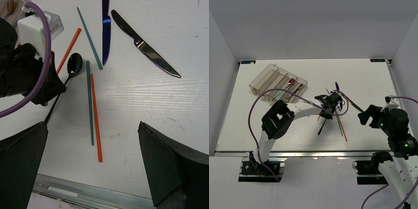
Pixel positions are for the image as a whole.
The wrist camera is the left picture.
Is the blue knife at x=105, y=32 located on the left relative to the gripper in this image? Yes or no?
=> no
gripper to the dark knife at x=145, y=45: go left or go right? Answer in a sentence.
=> Relative to the gripper, the dark knife at x=145, y=45 is on the right.
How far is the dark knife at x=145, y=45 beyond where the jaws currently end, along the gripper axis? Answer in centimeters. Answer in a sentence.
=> Along the gripper's pointing direction, the dark knife at x=145, y=45 lies ahead of the fingertips by 22.6 centimeters.
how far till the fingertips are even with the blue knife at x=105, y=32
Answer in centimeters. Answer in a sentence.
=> Ignoring sideways offset, the blue knife at x=105, y=32 is ahead of the fingertips along the gripper's pointing direction by 28.6 centimeters.
